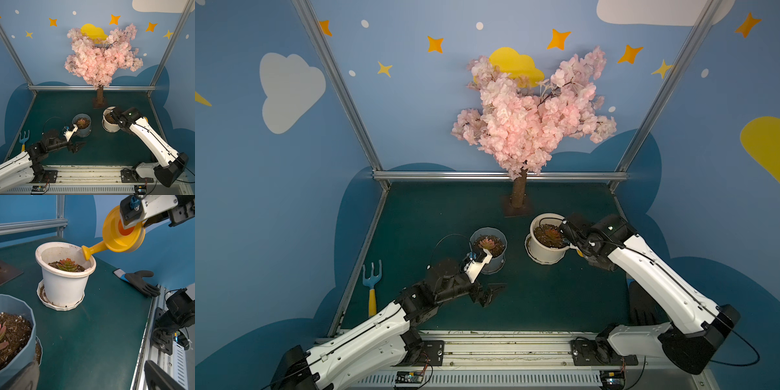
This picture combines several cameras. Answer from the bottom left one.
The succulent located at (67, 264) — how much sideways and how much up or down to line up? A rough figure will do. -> left 7 cm / up 3 cm
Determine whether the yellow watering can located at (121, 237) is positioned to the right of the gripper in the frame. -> yes
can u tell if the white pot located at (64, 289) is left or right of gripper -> left
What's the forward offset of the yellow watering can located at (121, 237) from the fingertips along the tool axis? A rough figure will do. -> 24 cm
